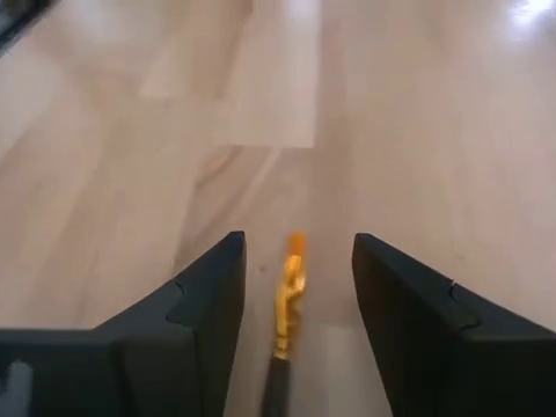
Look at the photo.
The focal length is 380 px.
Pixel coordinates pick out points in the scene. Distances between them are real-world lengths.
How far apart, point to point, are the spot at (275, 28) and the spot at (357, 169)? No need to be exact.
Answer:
roughly 132 mm
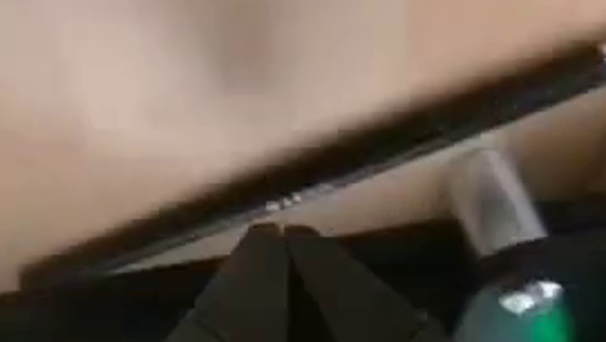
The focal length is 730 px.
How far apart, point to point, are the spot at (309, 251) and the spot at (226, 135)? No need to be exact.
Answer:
roughly 24 mm
